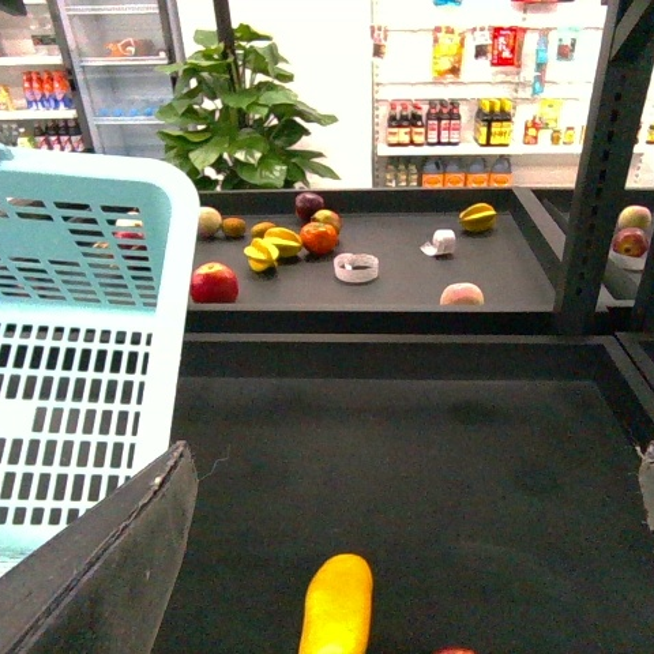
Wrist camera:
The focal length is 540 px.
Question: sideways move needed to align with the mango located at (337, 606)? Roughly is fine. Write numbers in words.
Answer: left by three centimetres

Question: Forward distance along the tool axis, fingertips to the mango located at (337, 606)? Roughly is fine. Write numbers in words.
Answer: twenty-two centimetres

